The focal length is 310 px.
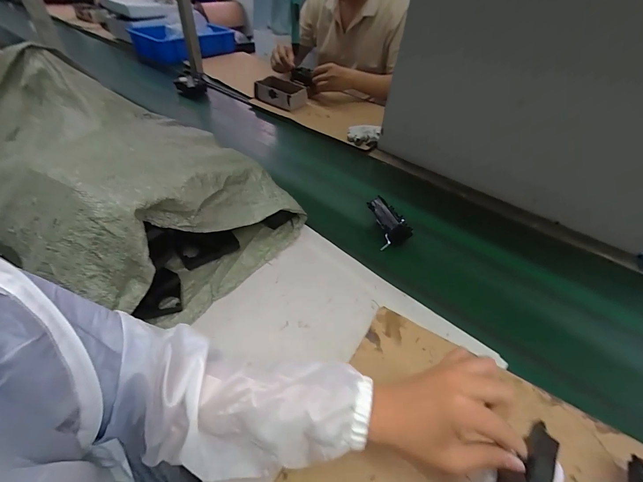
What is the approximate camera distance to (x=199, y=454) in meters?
0.314

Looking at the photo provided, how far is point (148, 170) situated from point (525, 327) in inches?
28.27

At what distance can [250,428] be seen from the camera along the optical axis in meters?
0.300

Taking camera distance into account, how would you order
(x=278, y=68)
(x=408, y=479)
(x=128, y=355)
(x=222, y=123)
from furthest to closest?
1. (x=278, y=68)
2. (x=222, y=123)
3. (x=408, y=479)
4. (x=128, y=355)

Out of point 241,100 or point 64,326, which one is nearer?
point 64,326

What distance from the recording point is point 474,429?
0.263 metres

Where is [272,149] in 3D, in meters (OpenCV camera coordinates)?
(-0.161, -0.301, 1.008)

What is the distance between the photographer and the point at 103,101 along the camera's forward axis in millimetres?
740

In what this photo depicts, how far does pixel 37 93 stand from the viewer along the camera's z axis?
698mm

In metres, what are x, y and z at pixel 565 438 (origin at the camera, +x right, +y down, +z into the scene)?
(0.331, 0.267, 0.417)

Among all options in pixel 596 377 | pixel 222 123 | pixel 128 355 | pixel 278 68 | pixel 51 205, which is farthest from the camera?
pixel 278 68

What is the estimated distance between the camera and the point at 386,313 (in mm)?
526

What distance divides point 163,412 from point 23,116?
793 millimetres

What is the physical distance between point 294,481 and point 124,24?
2302mm

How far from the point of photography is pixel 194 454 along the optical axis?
12.36 inches

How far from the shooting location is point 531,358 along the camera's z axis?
52.2 centimetres

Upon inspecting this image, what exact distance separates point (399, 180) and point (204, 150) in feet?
1.596

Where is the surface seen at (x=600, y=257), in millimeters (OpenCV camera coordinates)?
(688, 40, 759)

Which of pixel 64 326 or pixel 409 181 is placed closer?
pixel 64 326

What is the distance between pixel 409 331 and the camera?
1.672ft

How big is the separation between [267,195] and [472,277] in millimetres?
452

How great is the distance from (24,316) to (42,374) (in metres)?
0.046

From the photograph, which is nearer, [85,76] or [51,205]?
[51,205]
